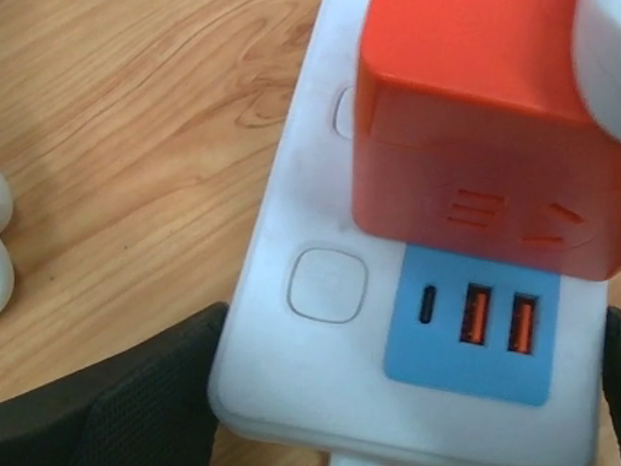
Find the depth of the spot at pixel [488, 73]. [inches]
3.1 inches
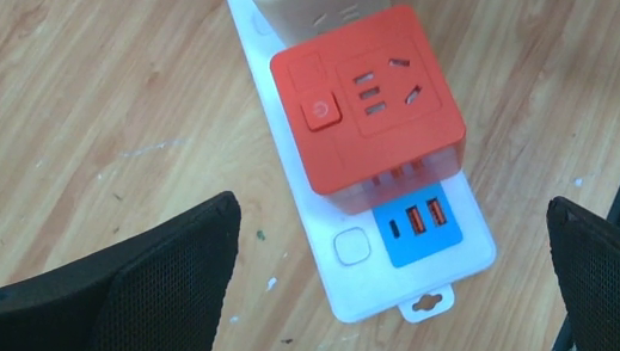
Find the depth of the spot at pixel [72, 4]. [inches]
13.6 inches
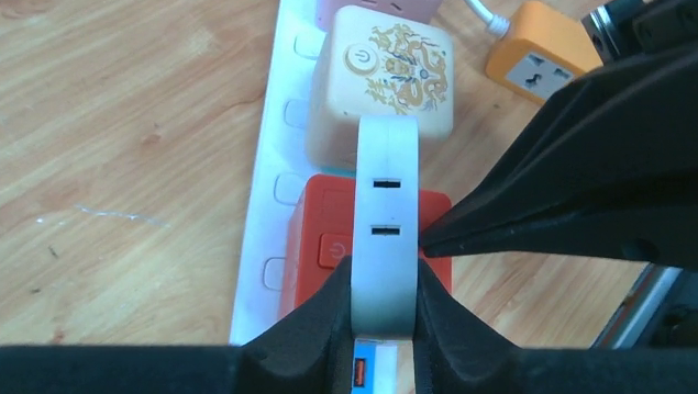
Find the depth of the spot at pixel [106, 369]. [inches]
1.4 inches
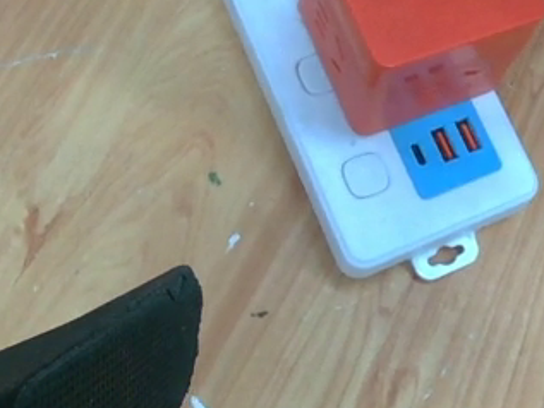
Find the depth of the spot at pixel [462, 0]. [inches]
8.4 inches
